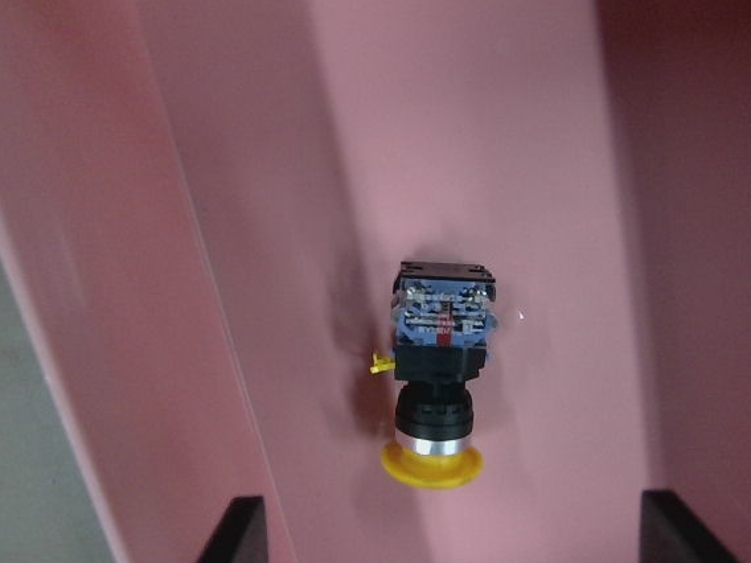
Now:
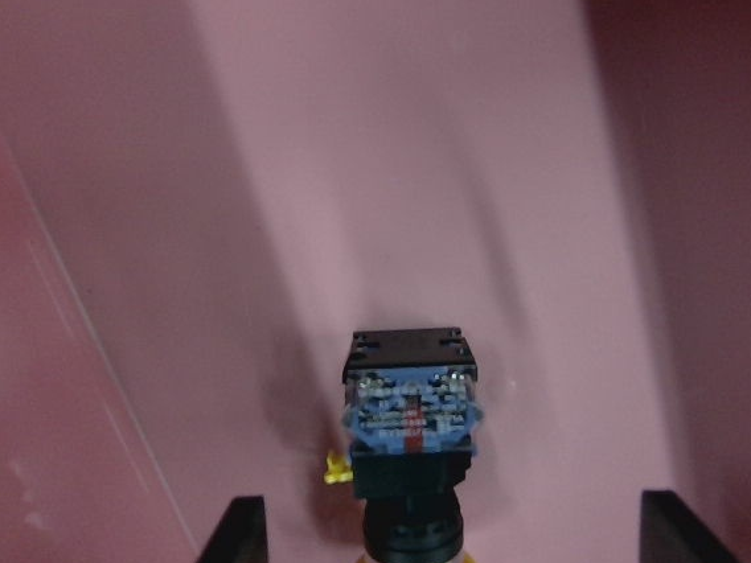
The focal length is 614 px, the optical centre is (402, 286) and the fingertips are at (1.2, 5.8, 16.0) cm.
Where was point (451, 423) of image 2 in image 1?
[473, 326]
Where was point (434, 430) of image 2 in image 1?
[460, 330]
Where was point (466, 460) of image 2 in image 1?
[481, 359]
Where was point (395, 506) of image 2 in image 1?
[424, 390]
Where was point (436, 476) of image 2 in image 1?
[458, 367]
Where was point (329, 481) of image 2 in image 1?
[374, 371]
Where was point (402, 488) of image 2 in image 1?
[431, 374]
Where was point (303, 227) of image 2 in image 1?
[371, 177]
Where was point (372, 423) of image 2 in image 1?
[414, 321]
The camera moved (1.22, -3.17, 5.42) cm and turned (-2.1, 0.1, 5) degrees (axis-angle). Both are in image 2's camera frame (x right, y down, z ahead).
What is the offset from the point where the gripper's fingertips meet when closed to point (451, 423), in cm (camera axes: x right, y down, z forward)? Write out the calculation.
Same point in image 1: (473, 326)
Lens distortion: small
Without the rotation = (473, 326) rotated by (2.1, -0.1, -5) degrees = (474, 297)
Parallax in y = 297 - 423 = -126 px
Pixels from centre = 297 - 286 = 11 px
Depth = (focal length * move down - pixels from centre * move ahead) / parallax = (614 * (-3.17) - 11 * 5.42) / (-126) = (-1946.38 - 59.62) / (-126) = -2006 / (-126) = 15.9 cm
Right of the camera = (x - centre x) * depth / focal length = (451 - 402) * 15.9 / 614 = 1.3 cm
Down from the camera = (y - centre y) * depth / focal length = (423 - 286) * 15.9 / 614 = 3.5 cm
Offset = (right, down, depth) - fingertips = (1.3, 3.5, 15.9) - (1.2, 5.8, 16.0) = (0.1, -2.3, -0.1) cm
Between the fingers? no
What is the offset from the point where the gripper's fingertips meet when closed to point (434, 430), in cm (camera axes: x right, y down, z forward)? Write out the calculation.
Same point in image 1: (460, 330)
Lens distortion: small
Without the rotation = (460, 330) rotated by (2.1, -0.1, -5) degrees = (461, 302)
Parallax in y = 302 - 430 = -128 px
Pixels from centre = 302 - 286 = 16 px
Depth = (focal length * move down - pixels from centre * move ahead) / parallax = (614 * (-3.17) - 16 * 5.42) / (-128) = (-1946.38 - 86.72) / (-128) = -2033.1 / (-128) = 15.9 cm
Right of the camera = (x - centre x) * depth / focal length = (434 - 402) * 15.9 / 614 = 0.8 cm
Down from the camera = (y - centre y) * depth / focal length = (430 - 286) * 15.9 / 614 = 3.7 cm
Offset = (right, down, depth) - fingertips = (0.8, 3.7, 15.9) - (1.2, 5.8, 16.0) = (-0.4, -2.1, -0.1) cm
Between the fingers? no
